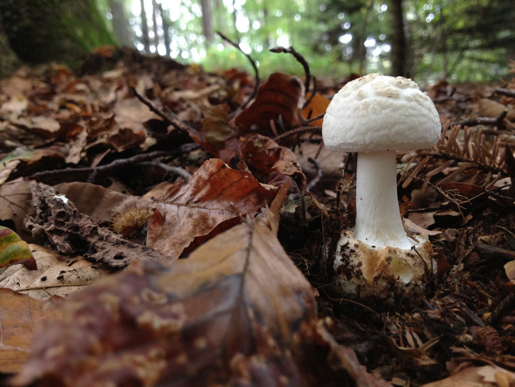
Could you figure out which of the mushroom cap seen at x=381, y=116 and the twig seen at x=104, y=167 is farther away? twig
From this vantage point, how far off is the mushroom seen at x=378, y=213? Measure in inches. 7.8
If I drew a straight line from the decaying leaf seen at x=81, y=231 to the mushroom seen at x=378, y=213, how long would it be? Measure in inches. 5.4
